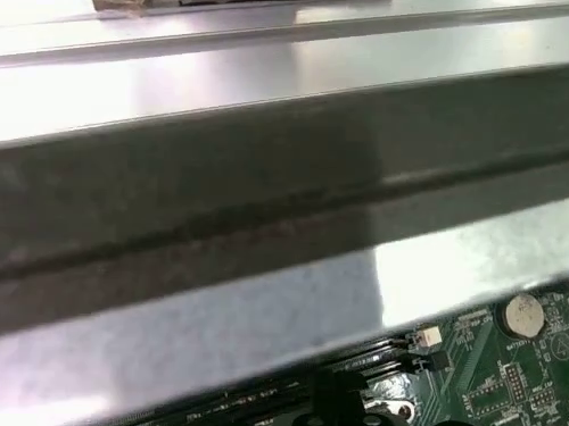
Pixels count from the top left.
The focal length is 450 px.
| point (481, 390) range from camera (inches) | 7 |
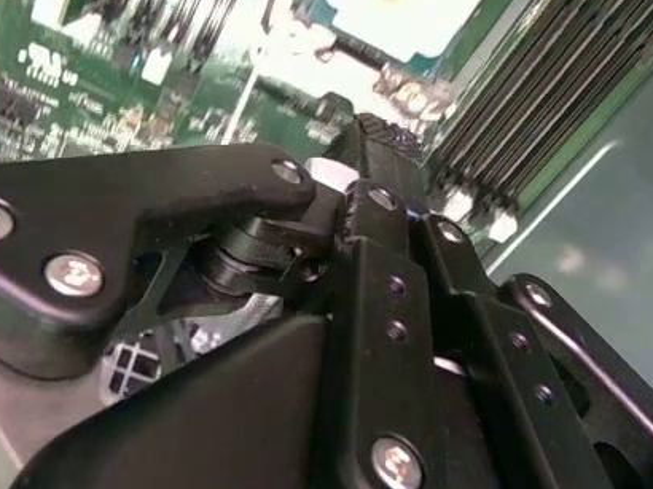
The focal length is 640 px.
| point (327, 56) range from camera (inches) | 8 |
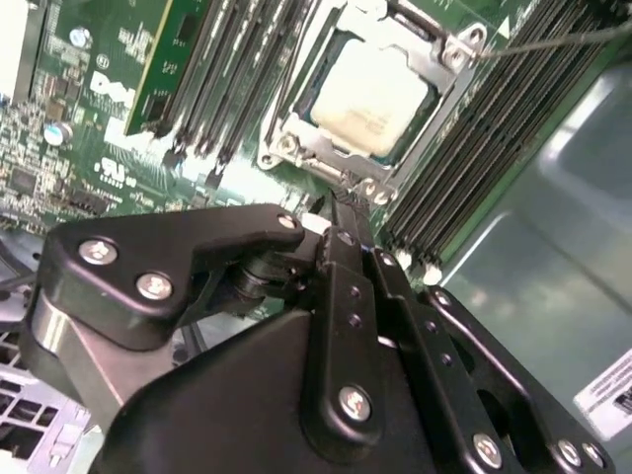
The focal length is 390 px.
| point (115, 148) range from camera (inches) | 7 |
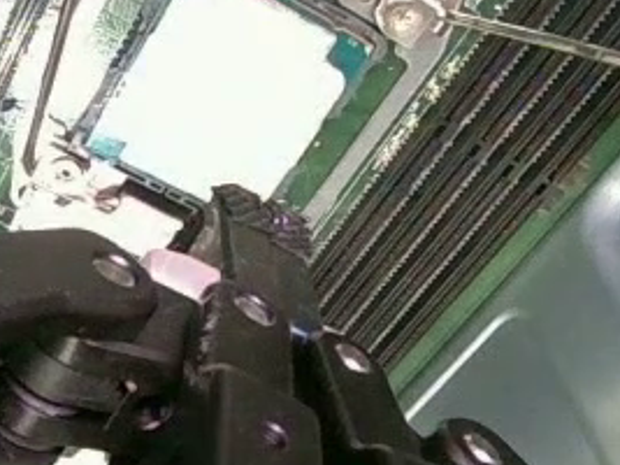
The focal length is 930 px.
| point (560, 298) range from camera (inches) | 9 |
